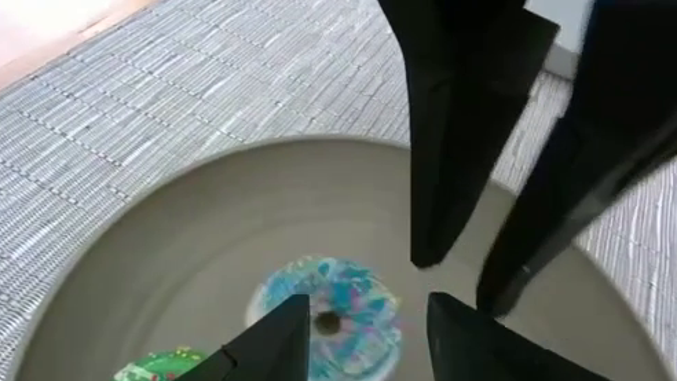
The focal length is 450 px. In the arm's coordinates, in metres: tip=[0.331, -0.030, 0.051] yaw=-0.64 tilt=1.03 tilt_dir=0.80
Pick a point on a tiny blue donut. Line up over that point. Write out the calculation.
Tiny blue donut: at (354, 322)
Where the gripper would land: (339, 372)
Gap right in the picture ≈ 0.005 m
Gap up in the picture ≈ 0.017 m
Picture right, in the arm's axes = (cos(yaw), sin(yaw)) = (cos(-0.64), sin(-0.64)) = (0.802, -0.597)
Picture up, in the arm's axes = (-sin(yaw), cos(yaw)) = (0.597, 0.802)
Move = gap right × picture right + gap up × picture up = 0.005 × (0.802, -0.597) + 0.017 × (0.597, 0.802) = (0.014, 0.011) m
New position = tip + move = (0.331, -0.030) + (0.014, 0.011) = (0.345, -0.019) m
Distance to move = √(0.014² + 0.011²) = 0.018 m
Lined up already (within 0.02 m)? 0.018 < 0.02, so yes
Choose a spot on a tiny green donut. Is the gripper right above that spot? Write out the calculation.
Tiny green donut: at (141, 378)
Where the gripper would land: (339, 372)
Gap right in the picture ≈ -0.057 m
Gap up in the picture ≈ -0.007 m
Picture right, in the arm's axes = (cos(yaw), sin(yaw)) = (cos(-0.64), sin(-0.64)) = (0.802, -0.597)
Picture up, in the arm's axes = (-sin(yaw), cos(yaw)) = (0.597, 0.802)
Move = gap right × picture right + gap up × picture up = -0.057 × (0.802, -0.597) + (-0.007) × (0.597, 0.802) = (-0.050, 0.028) m
New position = tip + move = (0.331, -0.030) + (-0.050, 0.028) = (0.281, -0.002) m
Distance to move = √((-0.050)² + 0.028²) = 0.057 m
Lined up (within 0.02 m)? 0.057 ≥ 0.02, so no
